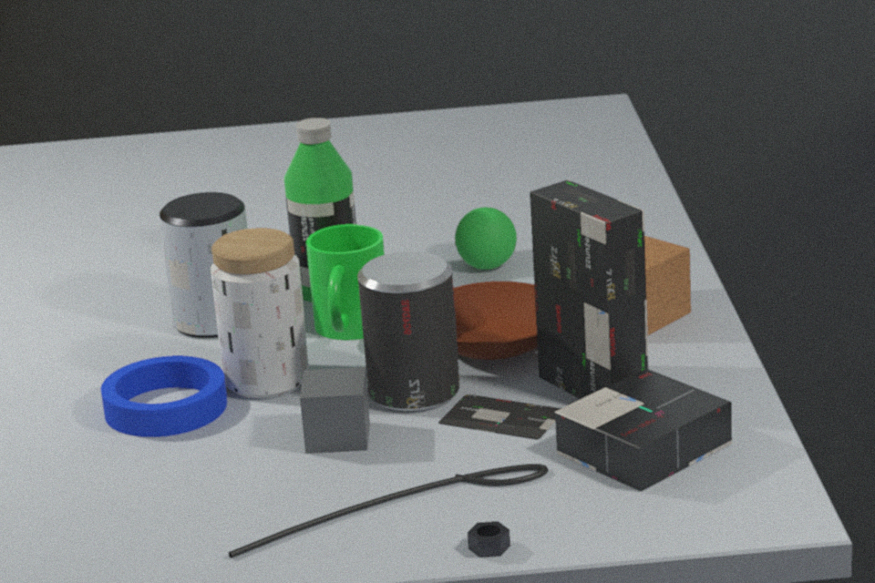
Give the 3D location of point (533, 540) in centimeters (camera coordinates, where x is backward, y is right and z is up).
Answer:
(-144.1, 6.7, -17.3)

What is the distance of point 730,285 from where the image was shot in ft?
11.456

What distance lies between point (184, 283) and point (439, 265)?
0.264 meters

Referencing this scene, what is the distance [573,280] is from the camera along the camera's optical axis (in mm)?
1595

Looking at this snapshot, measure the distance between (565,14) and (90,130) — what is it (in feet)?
4.114

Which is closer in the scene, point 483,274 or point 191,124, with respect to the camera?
point 483,274

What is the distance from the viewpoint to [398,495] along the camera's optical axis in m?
1.505

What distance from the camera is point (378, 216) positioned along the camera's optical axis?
202.8 centimetres

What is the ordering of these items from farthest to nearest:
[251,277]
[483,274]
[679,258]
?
[483,274]
[679,258]
[251,277]

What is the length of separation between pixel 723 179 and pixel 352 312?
229.0 centimetres

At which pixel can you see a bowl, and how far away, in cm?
(495, 319), 177.1 cm

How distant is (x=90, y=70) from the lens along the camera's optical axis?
4.873 m

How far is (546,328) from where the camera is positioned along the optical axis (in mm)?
1646

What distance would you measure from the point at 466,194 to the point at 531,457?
56.2cm

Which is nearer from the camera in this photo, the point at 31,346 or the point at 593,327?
the point at 593,327

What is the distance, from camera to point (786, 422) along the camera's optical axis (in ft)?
5.178

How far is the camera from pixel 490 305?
177.8 cm

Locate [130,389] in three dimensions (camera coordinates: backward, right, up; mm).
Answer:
(-1686, -250, -80)
